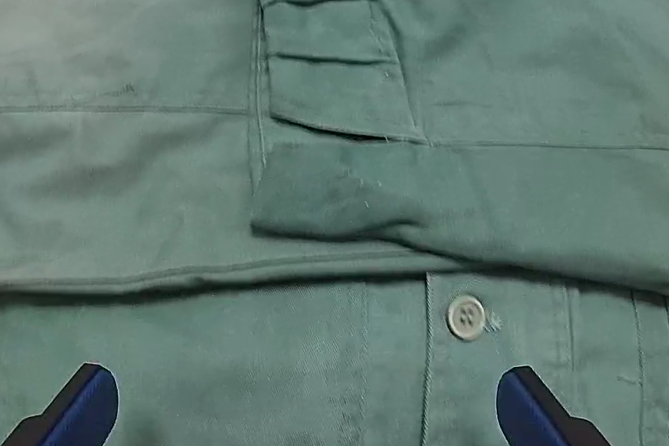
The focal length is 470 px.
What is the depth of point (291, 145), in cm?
15.9
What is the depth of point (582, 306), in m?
0.143
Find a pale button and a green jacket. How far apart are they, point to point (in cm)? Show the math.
Pale button: at (465, 314), depth ≈ 14.4 cm
Green jacket: at (237, 139), depth ≈ 16.7 cm
Difference in the image plane ≈ 9.8 cm
Depth difference = 16.7 - 14.4 = 2.3 cm
Total distance = sqrt(difference in the image plane^2 + depth difference^2) = sqrt(9.8^2 + 2.3^2) = 10.1 cm
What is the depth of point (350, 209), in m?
0.148
